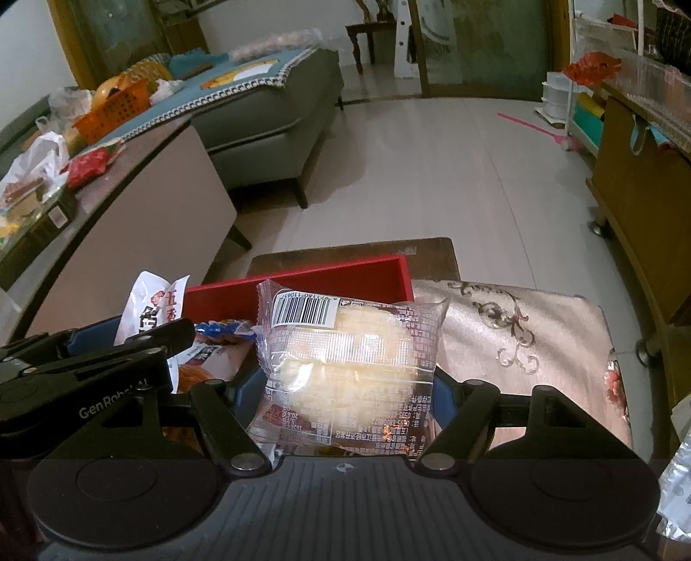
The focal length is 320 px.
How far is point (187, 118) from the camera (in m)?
0.54
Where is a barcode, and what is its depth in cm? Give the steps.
Position in the image: (293, 308)
Edges: (305, 325), (306, 293)
Span in pixels = √((306 − 305)² + (325 − 293)²) = 32 px
Real span ≈ 1.3 cm
Distance = focal length × real span / span in pixels = 320 × 1.3 / 32 = 13.0 cm
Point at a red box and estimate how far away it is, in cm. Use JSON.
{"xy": [378, 279], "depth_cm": 27.3}
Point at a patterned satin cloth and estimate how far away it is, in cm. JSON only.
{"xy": [517, 339], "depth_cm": 25.8}
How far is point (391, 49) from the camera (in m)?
2.01
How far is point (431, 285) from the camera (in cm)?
32.6
